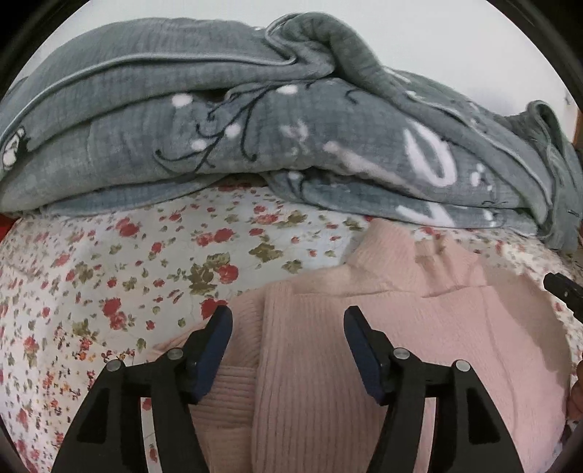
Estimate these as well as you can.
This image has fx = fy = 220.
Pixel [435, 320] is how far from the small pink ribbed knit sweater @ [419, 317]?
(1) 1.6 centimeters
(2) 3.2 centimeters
(1) 1.6 centimeters
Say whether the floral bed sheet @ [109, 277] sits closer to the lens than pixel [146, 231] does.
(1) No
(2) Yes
(2) Yes
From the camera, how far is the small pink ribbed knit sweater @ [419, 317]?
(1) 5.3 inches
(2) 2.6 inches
(1) 5.3 inches
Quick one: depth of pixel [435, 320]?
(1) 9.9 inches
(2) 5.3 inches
(2) 5.3 inches
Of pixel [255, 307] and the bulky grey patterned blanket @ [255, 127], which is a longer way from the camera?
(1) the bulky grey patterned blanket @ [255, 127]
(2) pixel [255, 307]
(1) the bulky grey patterned blanket @ [255, 127]
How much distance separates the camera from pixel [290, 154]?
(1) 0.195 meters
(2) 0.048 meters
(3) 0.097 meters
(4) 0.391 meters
(1) 0.195 meters
